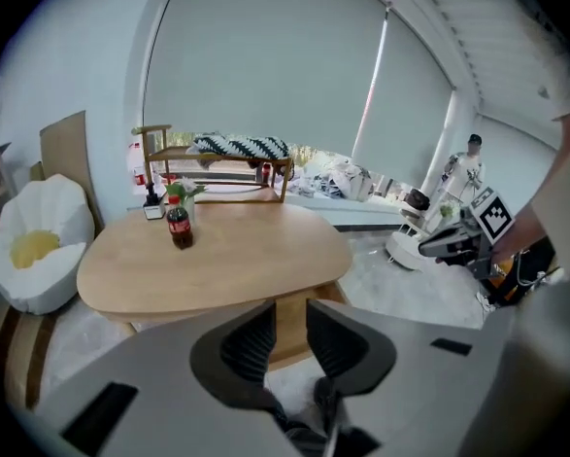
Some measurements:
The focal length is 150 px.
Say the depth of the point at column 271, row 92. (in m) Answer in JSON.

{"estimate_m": 0.804}

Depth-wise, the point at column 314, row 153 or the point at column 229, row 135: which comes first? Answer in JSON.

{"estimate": "point at column 229, row 135"}

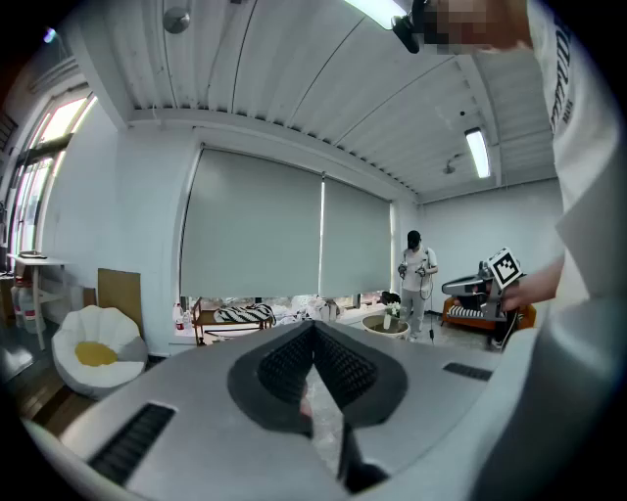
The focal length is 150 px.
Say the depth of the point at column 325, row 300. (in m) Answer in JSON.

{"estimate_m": 1.963}

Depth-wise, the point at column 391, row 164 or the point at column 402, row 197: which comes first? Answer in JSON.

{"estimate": "point at column 391, row 164"}

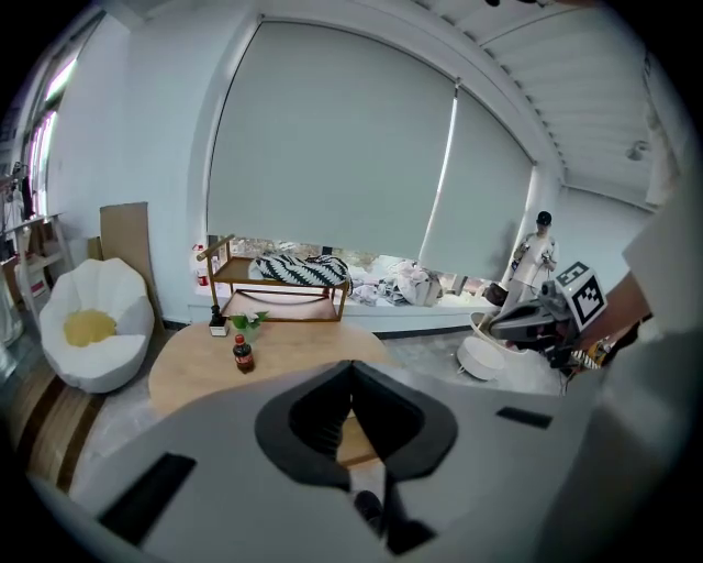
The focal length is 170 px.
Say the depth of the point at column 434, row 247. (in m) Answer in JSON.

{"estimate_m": 1.449}

